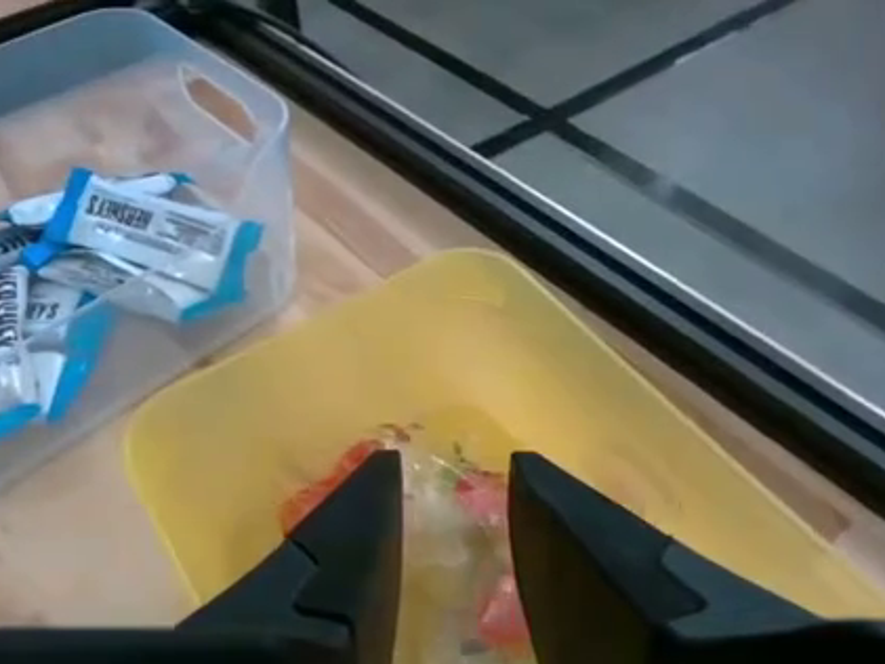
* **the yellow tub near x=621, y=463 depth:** 204 mm
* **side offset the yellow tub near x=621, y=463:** right 54 mm
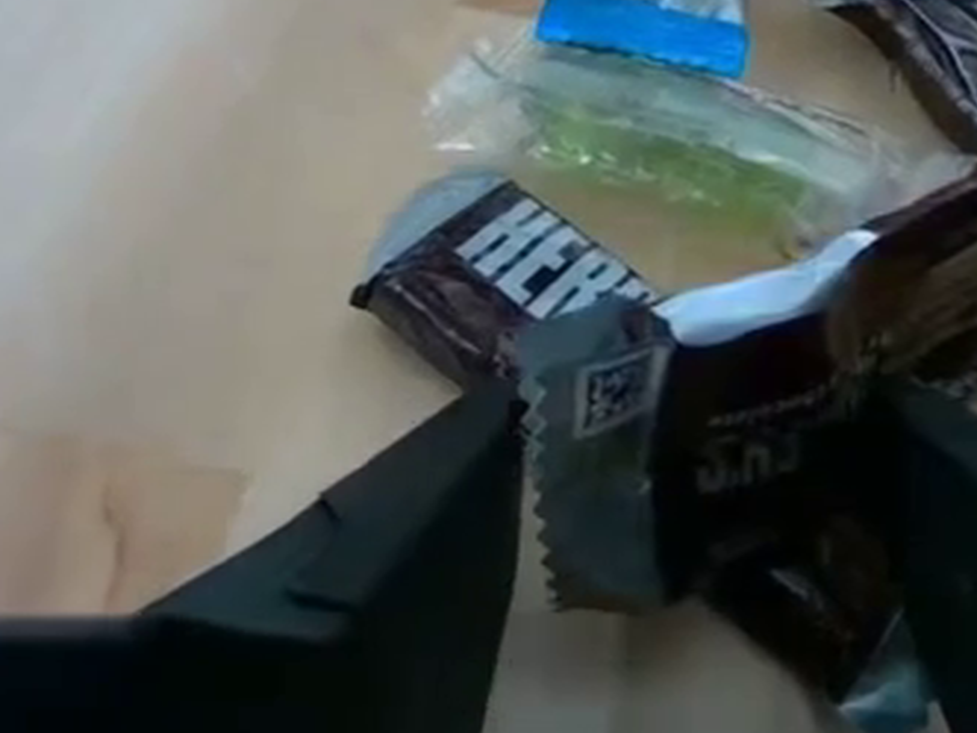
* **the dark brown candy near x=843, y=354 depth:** 91 mm
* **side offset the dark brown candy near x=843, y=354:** right 12 mm
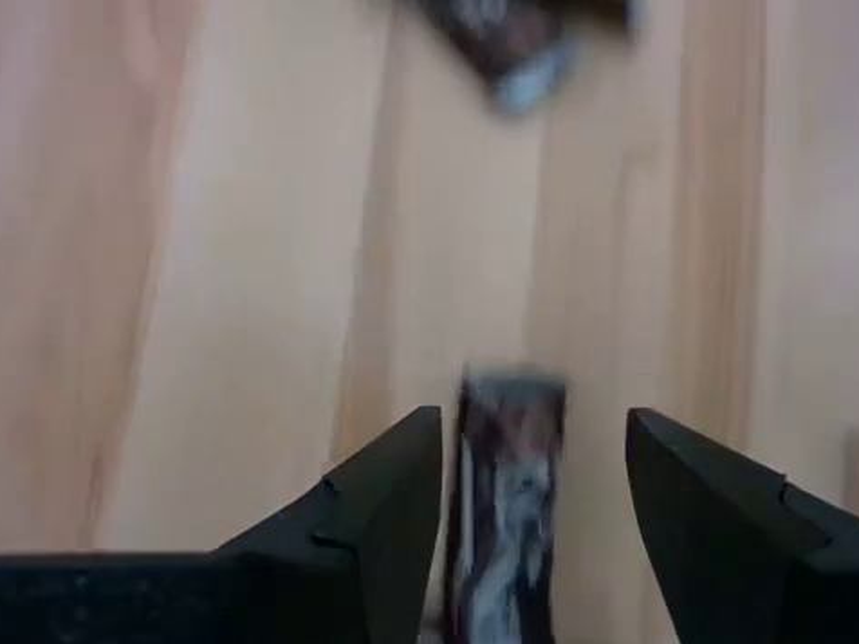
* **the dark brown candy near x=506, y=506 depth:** 138 mm
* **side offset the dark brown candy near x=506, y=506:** left 5 mm
